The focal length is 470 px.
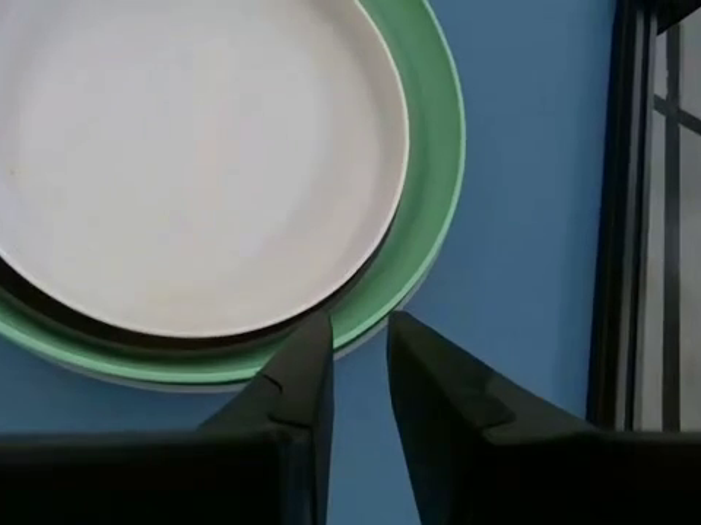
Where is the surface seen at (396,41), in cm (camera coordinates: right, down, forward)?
(2.4, -11.8, 25.5)

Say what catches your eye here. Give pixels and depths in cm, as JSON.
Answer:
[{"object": "white plate", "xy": [167, 165], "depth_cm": 20.0}, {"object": "light green plate", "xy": [428, 161], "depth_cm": 23.9}]

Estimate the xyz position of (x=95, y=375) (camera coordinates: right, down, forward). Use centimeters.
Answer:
(-9.2, 4.1, 16.2)

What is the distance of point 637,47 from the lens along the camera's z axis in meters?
0.364

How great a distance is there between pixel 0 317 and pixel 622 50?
42.5cm

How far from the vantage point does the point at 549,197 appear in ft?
1.020

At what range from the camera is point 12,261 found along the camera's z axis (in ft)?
0.496

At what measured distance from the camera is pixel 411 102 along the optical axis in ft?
0.807

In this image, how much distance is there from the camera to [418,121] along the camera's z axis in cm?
24.3

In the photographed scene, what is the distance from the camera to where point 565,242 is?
0.307m

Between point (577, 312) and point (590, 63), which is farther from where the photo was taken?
point (590, 63)

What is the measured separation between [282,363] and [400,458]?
7.04 inches

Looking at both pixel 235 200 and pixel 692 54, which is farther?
pixel 692 54

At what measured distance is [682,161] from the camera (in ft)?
6.263

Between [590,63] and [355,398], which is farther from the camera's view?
[590,63]

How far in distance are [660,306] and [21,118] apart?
6.368ft

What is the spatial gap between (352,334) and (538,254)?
15.7 cm

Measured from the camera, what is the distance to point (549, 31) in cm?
35.7
